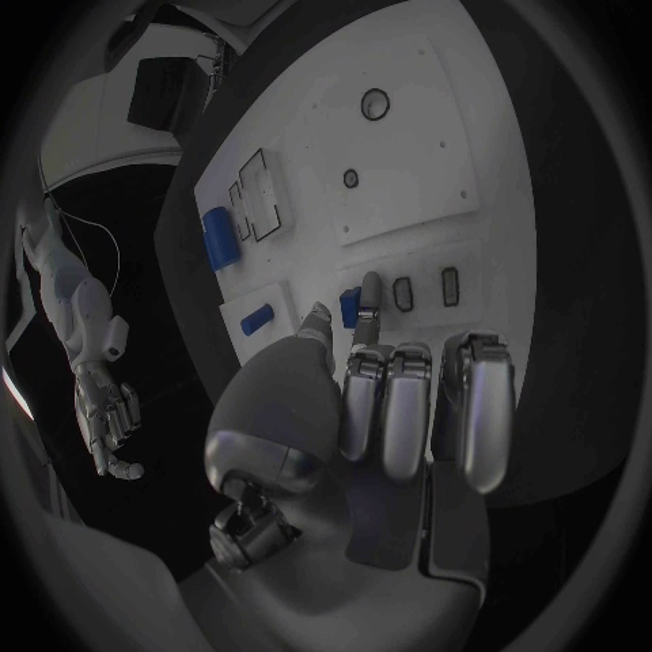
Between the point at <246, 209> and the point at <397, 226>, the one that lies farther from the camera is the point at <246, 209>.
Seen from the camera, of the point at <329, 118> and the point at <270, 294> the further one is the point at <270, 294>.
From the viewpoint of this photo, the point at <328, 268> is 170mm away.
From the viewpoint of this photo, the point at <277, 304> is 201mm away.
